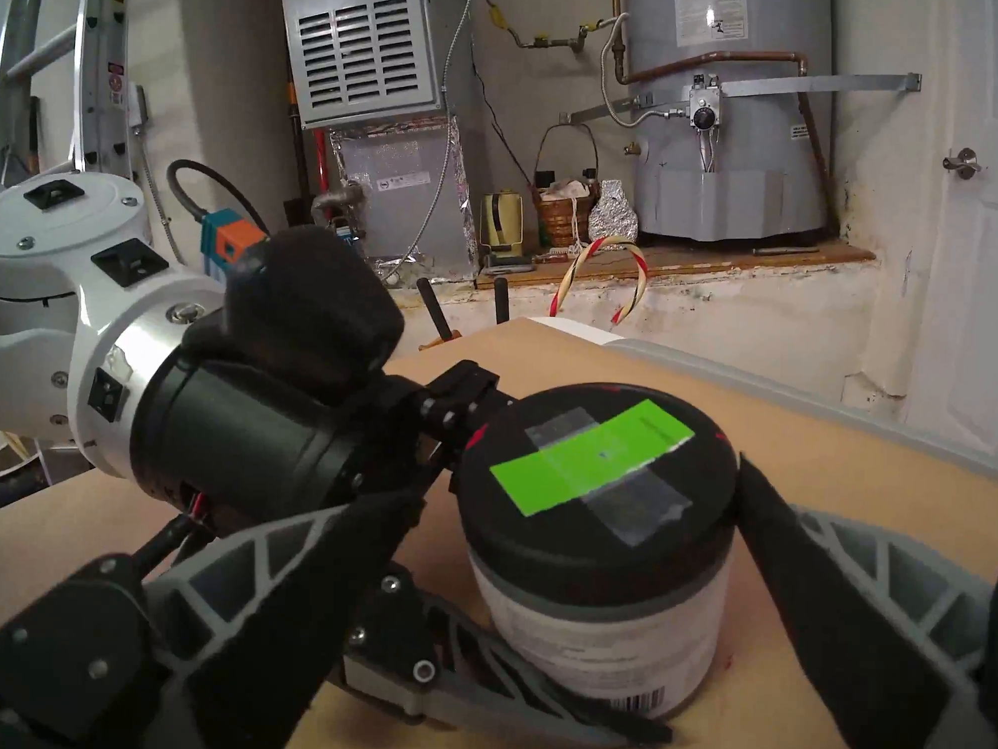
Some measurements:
* **physical length of the green strip seen at (543, 479):** 0.05 m
* **object width the black round lid seen at (636, 538):** 0.07 m
* **the green strip seen at (543, 479) ↔ the black round lid seen at (636, 538) distance:** 0.03 m
